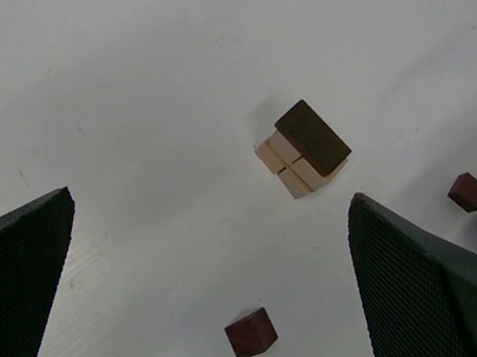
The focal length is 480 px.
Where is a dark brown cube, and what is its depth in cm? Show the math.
Location: (250, 334)
Edges: (232, 345), (271, 325)
Apparent span = √((271 - 232)² + (345 - 325)²) = 44 px
Actual span ≈ 3.8 cm
Distance from the camera = focal length × actual span / apparent span = 480 × 3.8 / 44 = 41.5 cm
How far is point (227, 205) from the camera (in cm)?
44.7
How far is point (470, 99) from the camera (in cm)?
53.8
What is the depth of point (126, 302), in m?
0.405
